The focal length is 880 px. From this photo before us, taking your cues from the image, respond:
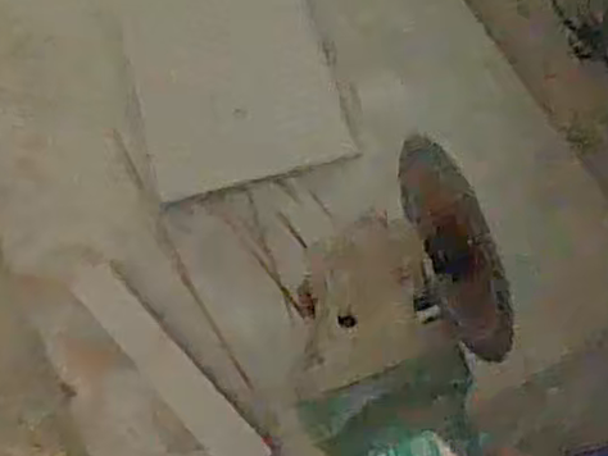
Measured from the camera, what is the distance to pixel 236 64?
0.56m

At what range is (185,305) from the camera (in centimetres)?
50.5

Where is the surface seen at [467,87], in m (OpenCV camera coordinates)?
(0.100, -0.086, 0.554)

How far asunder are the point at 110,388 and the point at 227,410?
68mm

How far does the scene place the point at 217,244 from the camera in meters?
0.52

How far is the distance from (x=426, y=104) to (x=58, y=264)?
0.24 metres

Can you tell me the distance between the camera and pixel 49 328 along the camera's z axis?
1.659 ft

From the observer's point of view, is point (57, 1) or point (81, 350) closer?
point (81, 350)

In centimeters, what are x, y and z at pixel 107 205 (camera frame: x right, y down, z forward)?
(-12.0, -1.4, 53.0)

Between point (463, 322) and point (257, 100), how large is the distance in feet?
0.80

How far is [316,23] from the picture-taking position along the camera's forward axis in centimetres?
57.3

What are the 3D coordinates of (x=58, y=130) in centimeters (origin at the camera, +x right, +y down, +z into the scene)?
(-15.5, -6.2, 54.9)

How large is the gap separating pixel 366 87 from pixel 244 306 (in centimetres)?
16.0

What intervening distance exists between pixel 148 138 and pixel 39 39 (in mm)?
109

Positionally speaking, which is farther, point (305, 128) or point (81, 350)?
point (305, 128)

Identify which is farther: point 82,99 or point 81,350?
point 82,99

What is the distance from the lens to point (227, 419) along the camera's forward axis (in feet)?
1.56

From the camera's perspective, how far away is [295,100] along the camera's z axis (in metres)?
0.56

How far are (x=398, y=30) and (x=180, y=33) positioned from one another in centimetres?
13.9

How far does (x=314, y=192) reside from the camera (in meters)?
0.54

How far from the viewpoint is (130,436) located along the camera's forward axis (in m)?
0.48
